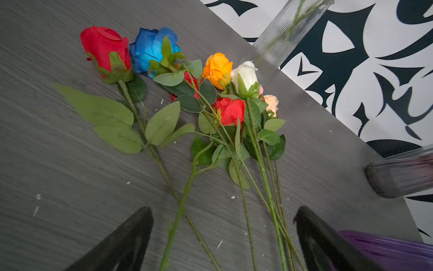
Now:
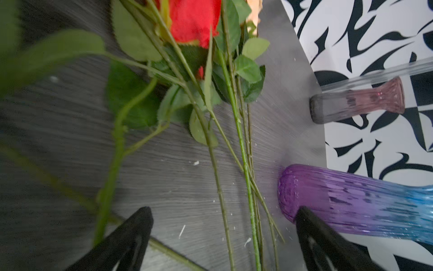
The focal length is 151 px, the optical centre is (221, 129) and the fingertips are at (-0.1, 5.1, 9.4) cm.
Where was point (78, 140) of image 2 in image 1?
[178, 168]
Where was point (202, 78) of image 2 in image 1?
[234, 140]
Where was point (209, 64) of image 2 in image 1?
[238, 132]
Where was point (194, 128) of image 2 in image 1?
[232, 173]
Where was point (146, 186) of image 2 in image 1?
[201, 201]
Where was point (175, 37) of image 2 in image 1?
[223, 123]
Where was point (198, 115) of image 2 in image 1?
[234, 164]
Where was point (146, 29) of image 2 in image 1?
[210, 121]
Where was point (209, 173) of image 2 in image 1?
[242, 208]
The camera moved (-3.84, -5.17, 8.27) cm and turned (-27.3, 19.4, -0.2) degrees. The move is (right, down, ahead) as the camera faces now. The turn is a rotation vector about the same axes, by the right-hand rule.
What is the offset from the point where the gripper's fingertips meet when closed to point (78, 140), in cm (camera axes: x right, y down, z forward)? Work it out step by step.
In image 1: (178, 168)
Lens distortion: small, but non-square pixels can throw off triangulation
Estimated depth ≈ 9.3 cm
Right of the camera = (x − centre x) × depth ÷ focal length = (78 − 221) × 9.3 ÷ 151 = -8.8 cm
Down from the camera = (y − centre y) × depth ÷ focal length = (140 − 129) × 9.3 ÷ 151 = 0.7 cm
From the fingertips = (right, down, depth) − fingertips = (-8.8, 0.7, 9.3) − (-0.1, 5.1, 9.4) = (-8.7, -4.4, -0.1) cm
Would closing now pinch that exact spot? no
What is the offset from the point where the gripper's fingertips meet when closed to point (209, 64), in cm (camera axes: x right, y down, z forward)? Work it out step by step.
In image 1: (238, 132)
Lens distortion: small
Corrected for the turn = (238, 132) rotated by (27.3, -19.4, 0.2) degrees = (184, 53)
Disparity in x = 184 − 209 = -25 px
Pixels from centre = 184 − 221 = -37 px
Depth = (focal length × move right − pixels from centre × move ahead) ÷ disparity = (151 × (-3.84) − (-37) × 8.27) ÷ (-25) = (-579.84 − (-305.99)) ÷ (-25) = -273.85 ÷ (-25) = 11.0 cm
Right of the camera ≈ -0.9 cm
Down from the camera ≈ -4.4 cm
From the fingertips = (right, down, depth) − fingertips = (-0.9, -4.4, 11.0) − (-0.1, 5.1, 9.4) = (-0.8, -9.5, 1.6) cm
Would closing now pinch that exact spot? no
